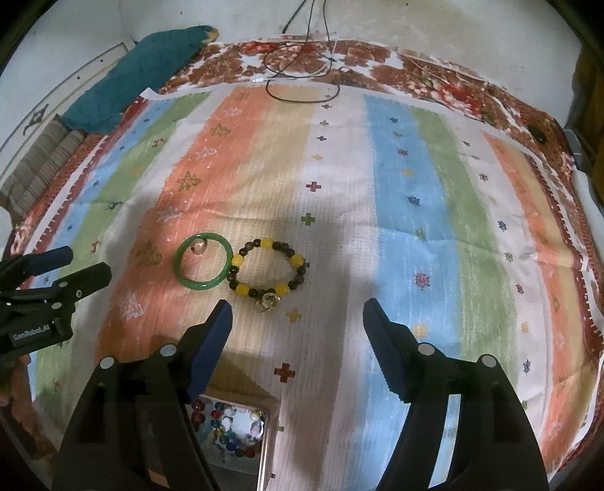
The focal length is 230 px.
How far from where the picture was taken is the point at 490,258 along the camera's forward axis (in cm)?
24.8

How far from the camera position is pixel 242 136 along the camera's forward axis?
1.181 ft

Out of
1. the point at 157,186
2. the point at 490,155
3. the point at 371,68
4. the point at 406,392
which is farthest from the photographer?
the point at 371,68

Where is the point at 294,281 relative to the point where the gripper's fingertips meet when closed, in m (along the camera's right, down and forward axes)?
(-0.008, -0.002, 0.107)

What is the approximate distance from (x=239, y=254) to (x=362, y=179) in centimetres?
19.2

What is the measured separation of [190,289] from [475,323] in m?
0.331

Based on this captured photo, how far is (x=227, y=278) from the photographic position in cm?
24.1

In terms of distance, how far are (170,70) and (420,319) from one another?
0.938 m

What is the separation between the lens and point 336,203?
28.5 centimetres

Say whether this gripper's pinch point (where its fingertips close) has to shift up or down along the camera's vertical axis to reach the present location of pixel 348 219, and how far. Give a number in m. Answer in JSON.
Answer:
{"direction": "up", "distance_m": 0.069}

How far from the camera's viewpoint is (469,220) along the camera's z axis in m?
0.276

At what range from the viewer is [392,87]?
1.575ft

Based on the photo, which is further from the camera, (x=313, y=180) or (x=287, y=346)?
(x=313, y=180)

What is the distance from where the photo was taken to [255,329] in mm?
215

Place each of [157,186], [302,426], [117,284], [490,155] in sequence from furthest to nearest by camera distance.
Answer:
1. [490,155]
2. [157,186]
3. [117,284]
4. [302,426]

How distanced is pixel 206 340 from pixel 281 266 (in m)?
0.166

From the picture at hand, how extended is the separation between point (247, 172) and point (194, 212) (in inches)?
3.77

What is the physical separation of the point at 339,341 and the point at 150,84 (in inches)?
33.02

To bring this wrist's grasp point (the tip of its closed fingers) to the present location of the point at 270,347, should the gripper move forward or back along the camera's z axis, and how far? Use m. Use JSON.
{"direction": "forward", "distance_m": 0.077}

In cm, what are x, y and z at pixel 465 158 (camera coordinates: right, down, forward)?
(32.8, -17.8, 35.4)

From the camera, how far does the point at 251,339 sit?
0.689 feet

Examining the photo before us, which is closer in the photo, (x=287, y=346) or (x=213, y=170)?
(x=287, y=346)

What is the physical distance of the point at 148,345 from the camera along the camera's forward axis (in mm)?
195

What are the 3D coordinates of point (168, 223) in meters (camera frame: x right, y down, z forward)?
(-0.176, -0.032, 0.272)

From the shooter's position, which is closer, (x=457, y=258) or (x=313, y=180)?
(x=457, y=258)

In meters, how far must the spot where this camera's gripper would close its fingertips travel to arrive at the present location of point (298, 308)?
0.099

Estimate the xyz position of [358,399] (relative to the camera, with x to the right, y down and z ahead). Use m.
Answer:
(0.053, 0.139, 0.176)
